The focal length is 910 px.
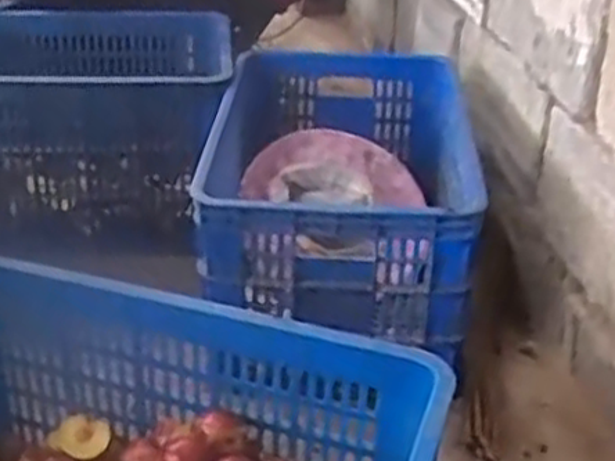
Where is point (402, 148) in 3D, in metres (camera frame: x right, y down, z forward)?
(0.163, -0.141, 1.568)

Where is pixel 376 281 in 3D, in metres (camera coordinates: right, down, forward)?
(0.082, 0.062, 1.102)

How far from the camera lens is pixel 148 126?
1.413m

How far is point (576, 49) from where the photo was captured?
1.133 meters

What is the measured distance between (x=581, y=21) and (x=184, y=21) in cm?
79.2

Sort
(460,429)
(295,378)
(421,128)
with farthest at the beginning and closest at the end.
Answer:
(421,128) > (460,429) > (295,378)

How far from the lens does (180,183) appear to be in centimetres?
147.3

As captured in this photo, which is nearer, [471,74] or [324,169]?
[324,169]

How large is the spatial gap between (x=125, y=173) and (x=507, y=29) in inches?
25.37

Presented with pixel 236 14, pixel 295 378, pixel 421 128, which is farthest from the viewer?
pixel 236 14

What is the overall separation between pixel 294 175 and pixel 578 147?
44.0cm

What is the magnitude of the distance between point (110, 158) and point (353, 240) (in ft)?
1.765

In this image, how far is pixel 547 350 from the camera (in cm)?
127.1

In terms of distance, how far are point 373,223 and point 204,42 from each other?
798 millimetres

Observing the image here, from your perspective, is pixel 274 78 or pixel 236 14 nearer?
pixel 274 78

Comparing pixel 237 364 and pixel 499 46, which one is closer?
pixel 237 364

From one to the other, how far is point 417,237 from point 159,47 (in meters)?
0.843

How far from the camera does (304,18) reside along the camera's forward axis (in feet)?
7.592

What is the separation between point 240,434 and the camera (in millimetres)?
880

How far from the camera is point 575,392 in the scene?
1209mm

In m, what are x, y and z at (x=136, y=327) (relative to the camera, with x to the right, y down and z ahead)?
(-0.166, 0.094, 0.876)

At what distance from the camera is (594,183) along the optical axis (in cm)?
112.4

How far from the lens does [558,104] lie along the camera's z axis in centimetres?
118.6
